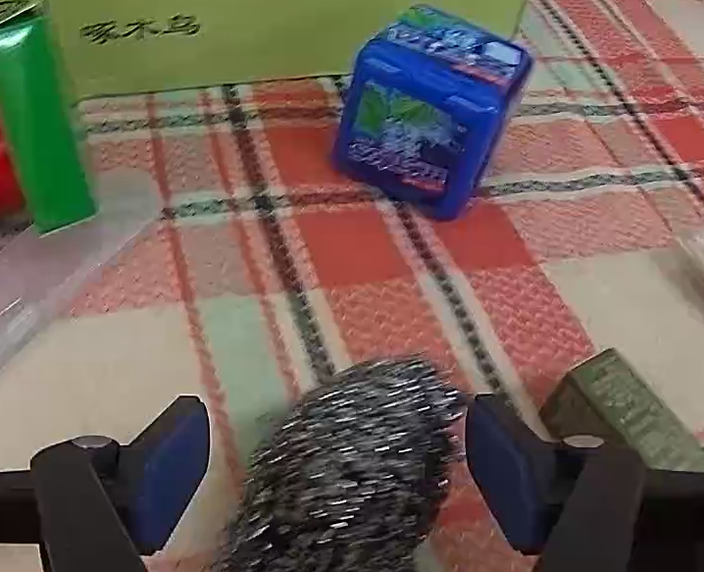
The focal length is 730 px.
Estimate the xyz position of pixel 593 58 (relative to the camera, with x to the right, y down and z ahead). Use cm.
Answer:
(13.6, -12.5, 37.6)

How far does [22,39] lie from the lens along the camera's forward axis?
17.2cm

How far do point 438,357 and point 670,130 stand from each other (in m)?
0.213

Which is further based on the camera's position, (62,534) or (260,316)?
(260,316)

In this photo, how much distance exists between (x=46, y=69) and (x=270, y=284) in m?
0.095

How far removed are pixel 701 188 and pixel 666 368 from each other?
0.408 ft

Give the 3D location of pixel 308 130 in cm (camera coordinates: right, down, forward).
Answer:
(-1.7, -6.1, 28.4)

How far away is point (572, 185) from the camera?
0.298 m

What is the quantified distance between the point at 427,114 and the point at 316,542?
15.1cm

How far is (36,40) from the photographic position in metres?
0.174

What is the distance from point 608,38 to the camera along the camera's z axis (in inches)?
15.58

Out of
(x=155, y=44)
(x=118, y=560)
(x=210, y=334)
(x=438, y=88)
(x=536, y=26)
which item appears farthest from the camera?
(x=536, y=26)

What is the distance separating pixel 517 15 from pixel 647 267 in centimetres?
13.8

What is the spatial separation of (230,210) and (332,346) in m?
0.065

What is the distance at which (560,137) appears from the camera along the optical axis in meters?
0.321

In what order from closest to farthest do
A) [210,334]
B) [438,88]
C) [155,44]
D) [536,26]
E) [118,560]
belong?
[118,560] → [210,334] → [438,88] → [155,44] → [536,26]

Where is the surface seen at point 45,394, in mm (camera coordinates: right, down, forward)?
(-84, 31, 188)

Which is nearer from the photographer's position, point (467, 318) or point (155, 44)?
point (467, 318)

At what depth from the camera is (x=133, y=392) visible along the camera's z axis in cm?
19.4

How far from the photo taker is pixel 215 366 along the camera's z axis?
0.204 meters

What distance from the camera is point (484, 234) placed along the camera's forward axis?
0.870ft

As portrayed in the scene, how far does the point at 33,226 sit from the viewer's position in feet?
0.690

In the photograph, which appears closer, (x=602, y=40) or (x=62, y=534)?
(x=62, y=534)
